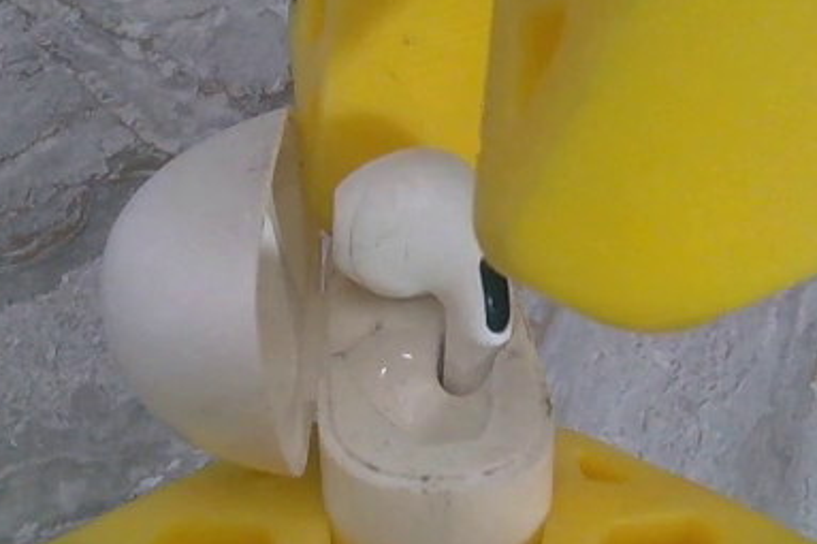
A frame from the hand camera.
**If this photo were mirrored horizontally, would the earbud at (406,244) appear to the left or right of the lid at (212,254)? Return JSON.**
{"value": "left"}

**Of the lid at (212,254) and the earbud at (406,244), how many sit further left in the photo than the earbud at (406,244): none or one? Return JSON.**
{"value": "one"}

